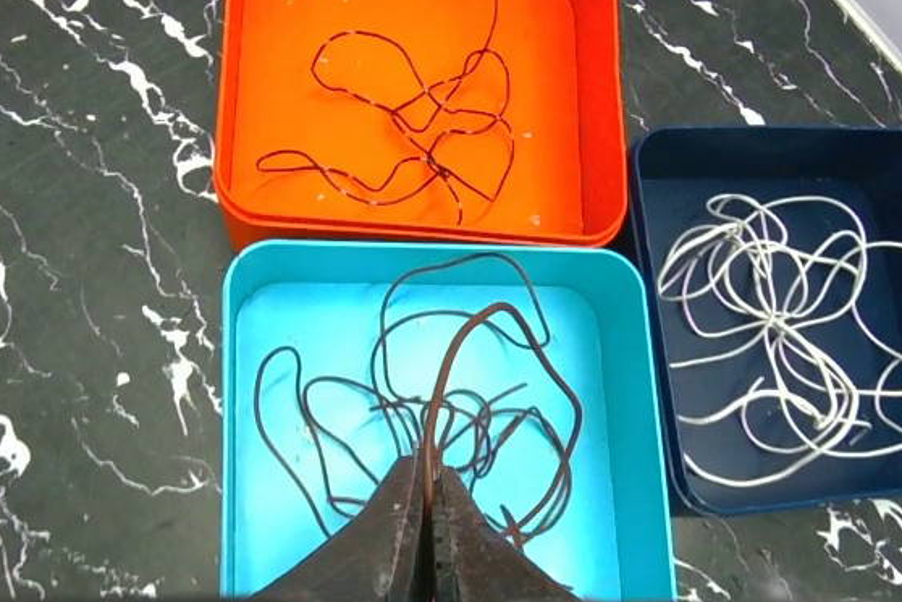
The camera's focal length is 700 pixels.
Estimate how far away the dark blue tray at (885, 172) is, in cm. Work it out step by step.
Real size ≈ 19.5 cm
Edge pixels: (797, 128), (850, 497)
Size in the image = √((850 − 797)² + (497 − 128)²) = 373 px
Distance from the camera = focal length × real size / size in the image = 700 × 19.5 / 373 = 36.6 cm
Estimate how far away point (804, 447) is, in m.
0.363
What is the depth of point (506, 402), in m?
0.350
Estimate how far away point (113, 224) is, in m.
0.335
